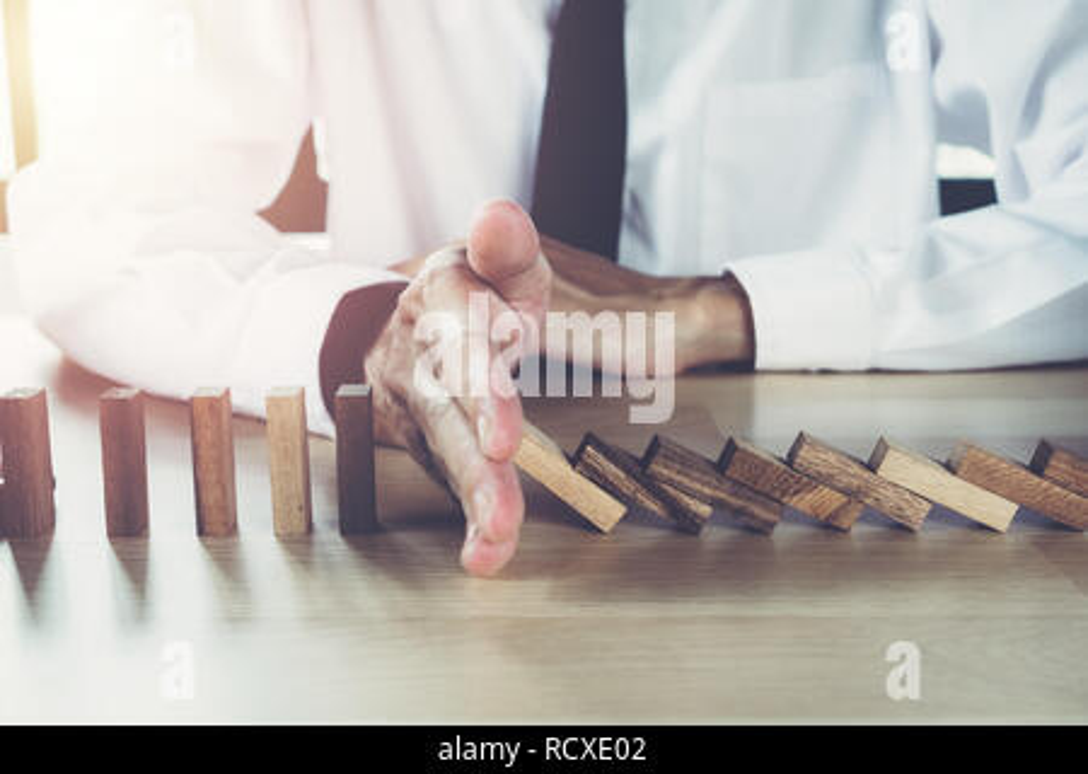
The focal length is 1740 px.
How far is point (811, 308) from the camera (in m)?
1.147
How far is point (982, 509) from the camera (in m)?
0.791
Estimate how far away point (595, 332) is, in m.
1.145
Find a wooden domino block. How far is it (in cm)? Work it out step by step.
Pixel: (941, 487)
Opposite edges: (874, 453), (1011, 521)
Size in the image = sqrt((1011 - 874)^2 + (521 - 453)^2) = 153 px
True size: about 7.0 cm
Depth = focal length * true size / size in the image = 1740 * 7.0 / 153 = 79.6 cm
